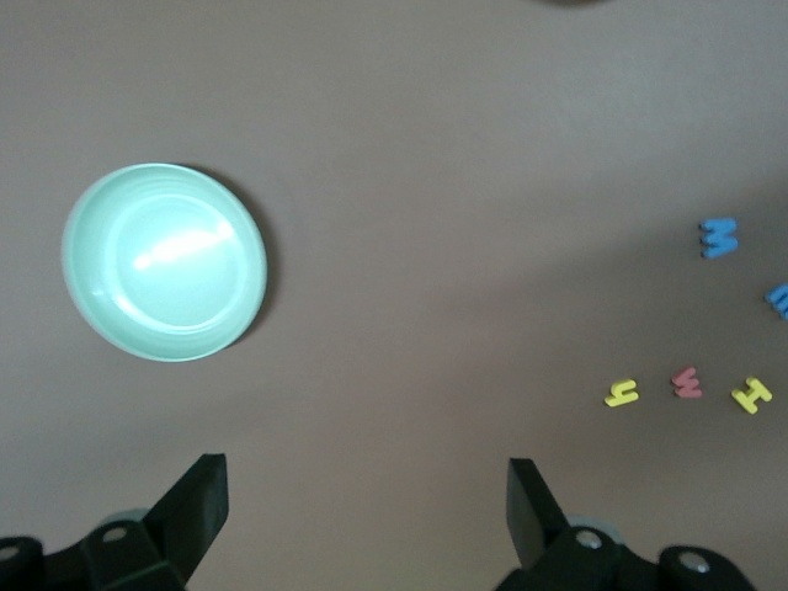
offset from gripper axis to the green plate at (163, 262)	left by 23.4 centimeters, then up by 7.2 centimeters
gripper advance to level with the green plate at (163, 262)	33.7 centimeters
